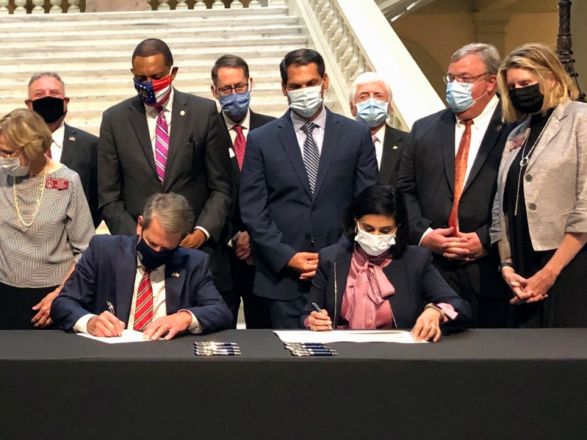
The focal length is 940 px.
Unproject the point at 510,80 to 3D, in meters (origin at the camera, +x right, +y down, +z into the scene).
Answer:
(0.89, -0.57, 3.86)

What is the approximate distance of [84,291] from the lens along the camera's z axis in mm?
3729

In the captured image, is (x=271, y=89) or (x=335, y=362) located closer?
(x=335, y=362)

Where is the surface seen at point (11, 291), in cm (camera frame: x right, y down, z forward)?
(-126, 32, 422)

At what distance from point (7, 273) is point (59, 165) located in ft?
1.79

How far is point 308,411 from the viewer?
280 centimetres

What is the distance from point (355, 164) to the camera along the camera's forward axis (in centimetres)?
432

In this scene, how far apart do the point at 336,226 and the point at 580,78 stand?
8.61 meters

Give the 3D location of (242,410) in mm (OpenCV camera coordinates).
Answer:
(-152, 565, 2789)

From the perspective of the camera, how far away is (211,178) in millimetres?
4539

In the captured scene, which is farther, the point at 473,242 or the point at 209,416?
the point at 473,242

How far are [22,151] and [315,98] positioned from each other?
4.33 ft

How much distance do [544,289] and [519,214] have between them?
1.08ft

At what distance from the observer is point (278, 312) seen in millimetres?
4211

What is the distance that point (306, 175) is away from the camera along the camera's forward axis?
169 inches

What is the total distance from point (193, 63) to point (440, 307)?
6163 mm

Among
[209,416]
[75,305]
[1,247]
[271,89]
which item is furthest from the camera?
[271,89]

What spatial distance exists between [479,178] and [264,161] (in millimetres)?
972

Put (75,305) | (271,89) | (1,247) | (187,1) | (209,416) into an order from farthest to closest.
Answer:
1. (187,1)
2. (271,89)
3. (1,247)
4. (75,305)
5. (209,416)

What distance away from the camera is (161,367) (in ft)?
9.19

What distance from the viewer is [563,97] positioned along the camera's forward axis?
389cm

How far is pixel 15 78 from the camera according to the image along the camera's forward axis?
8962mm

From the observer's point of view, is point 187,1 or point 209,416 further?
point 187,1
